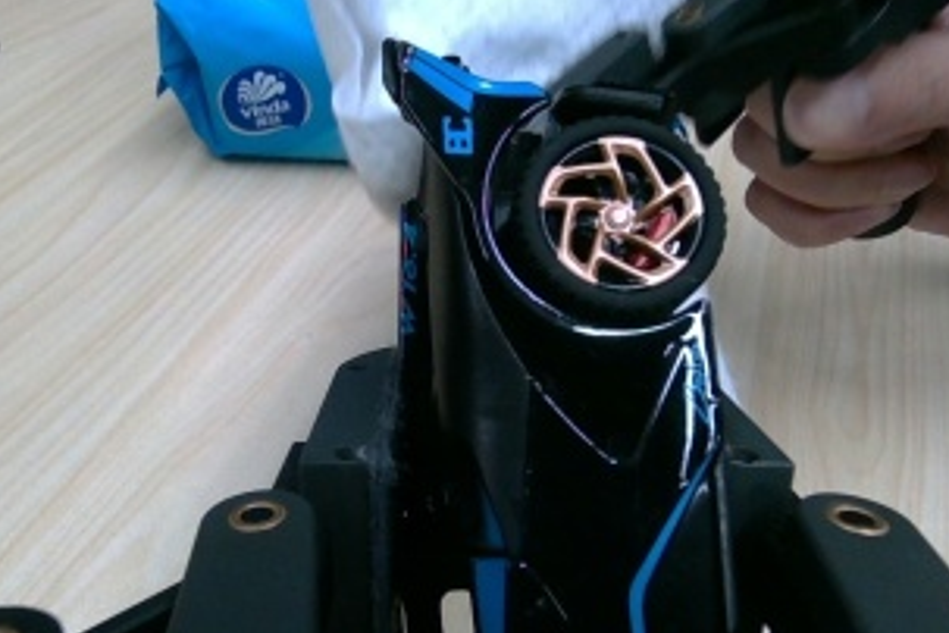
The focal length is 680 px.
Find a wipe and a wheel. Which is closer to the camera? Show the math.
Wipe: pixel (245, 73), depth ~ 26.4 cm
Wheel: pixel (612, 239), depth ~ 7.2 cm
Comparison: 7.2 < 26.4
Closer: wheel
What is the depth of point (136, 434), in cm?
20.7
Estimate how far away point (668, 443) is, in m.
0.072
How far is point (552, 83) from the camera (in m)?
0.123
